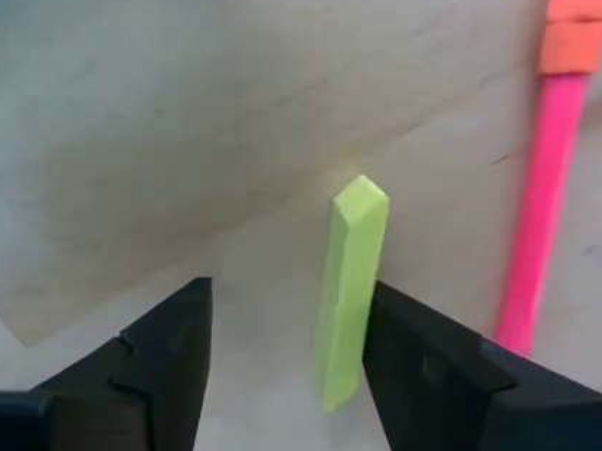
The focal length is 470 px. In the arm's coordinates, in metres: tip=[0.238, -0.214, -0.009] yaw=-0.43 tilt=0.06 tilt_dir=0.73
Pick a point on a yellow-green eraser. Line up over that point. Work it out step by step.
Yellow-green eraser: at (353, 288)
Where the gripper would land: (290, 291)
Gap right in the picture: about 0.012 m
Gap up in the picture: about 0.007 m
Picture right, in the arm's axes = (cos(yaw), sin(yaw)) = (cos(-0.43), sin(-0.43)) = (0.909, -0.417)
Picture up, in the arm's axes = (-sin(yaw), cos(yaw)) = (0.417, 0.909)
Move = gap right * picture right + gap up * picture up = 0.012 * (0.909, -0.417) + 0.007 * (0.417, 0.909) = (0.014, 0.001) m
Goal = tip + move = (0.238, -0.214) + (0.014, 0.001) = (0.252, -0.213) m
Length of the move = sqrt(0.014^2 + 0.001^2) = 0.014 m
Lined up before the move (within 0.02 m)? 0.014 < 0.02, so yes
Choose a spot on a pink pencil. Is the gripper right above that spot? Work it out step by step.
Pink pencil: at (546, 173)
Where the gripper would land: (290, 291)
Gap right in the picture: about 0.056 m
Gap up in the picture: about 0.030 m
Picture right, in the arm's axes = (cos(yaw), sin(yaw)) = (cos(-0.43), sin(-0.43)) = (0.909, -0.417)
Picture up, in the arm's axes = (-sin(yaw), cos(yaw)) = (0.417, 0.909)
Move = gap right * picture right + gap up * picture up = 0.056 * (0.909, -0.417) + 0.030 * (0.417, 0.909) = (0.063, 0.004) m
Goal = tip + move = (0.238, -0.214) + (0.063, 0.004) = (0.301, -0.210) m
Length of the move = sqrt(0.063^2 + 0.004^2) = 0.063 m
Lined up (within 0.02 m)? 0.063 >= 0.02, so no
